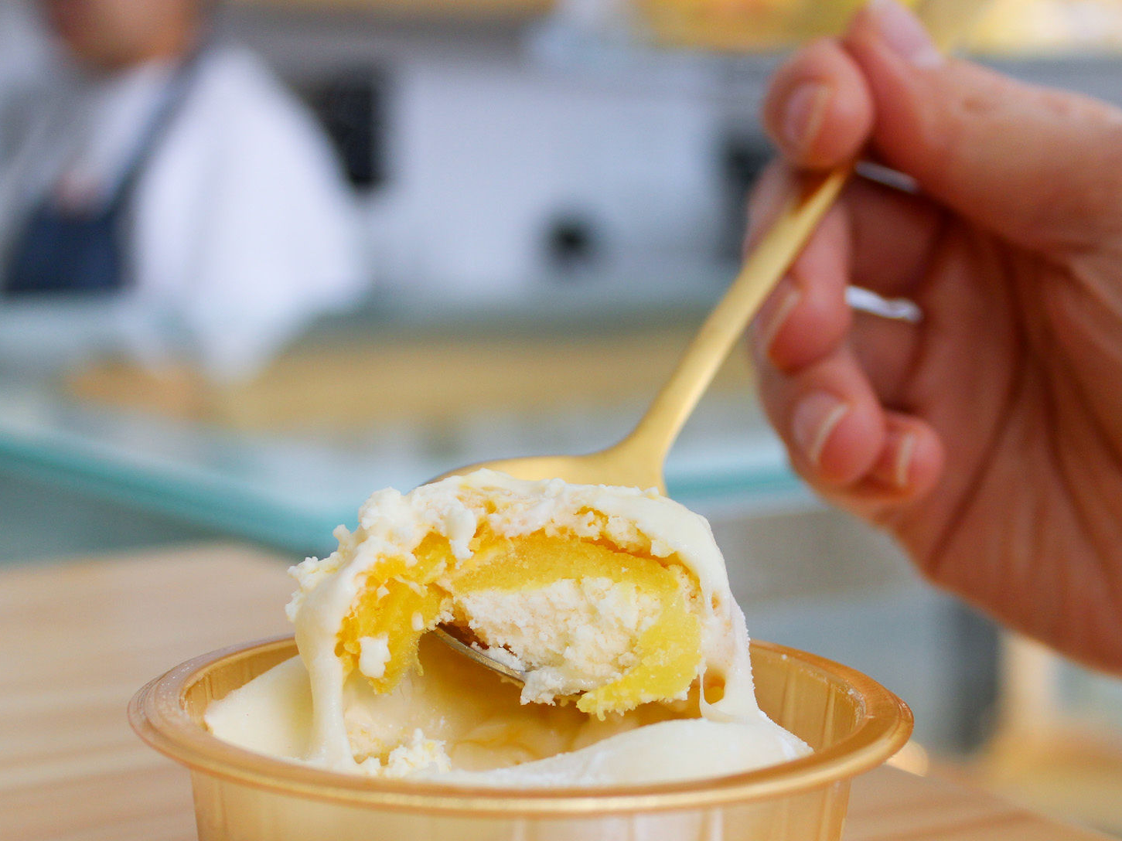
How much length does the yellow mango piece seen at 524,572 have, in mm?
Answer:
38 mm
